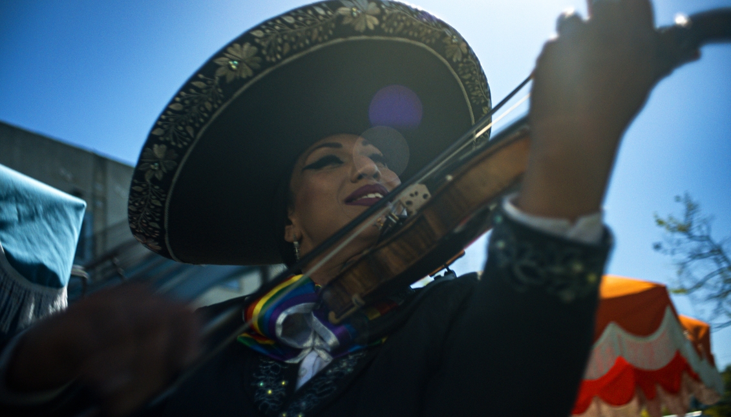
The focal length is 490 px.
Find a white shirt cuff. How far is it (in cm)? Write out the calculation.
Position in the image: (560, 225)
Edges: (503, 209), (603, 233)
Apparent span = √((603 - 503)² + (233 - 209)²) = 103 px
Real span ≈ 7.9 cm
Depth = focal length · real span / apparent span = 490 · 7.9 / 103 = 37.6 cm
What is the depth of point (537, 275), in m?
0.39
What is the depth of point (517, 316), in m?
0.40
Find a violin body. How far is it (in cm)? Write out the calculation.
Position in the image: (435, 224)
Edges: (329, 318), (529, 139)
Apparent span = √((529 - 329)² + (318 - 139)²) = 268 px
Real span ≈ 28.1 cm
Depth = focal length · real span / apparent span = 490 · 28.1 / 268 = 51.4 cm
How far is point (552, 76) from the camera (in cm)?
39.4
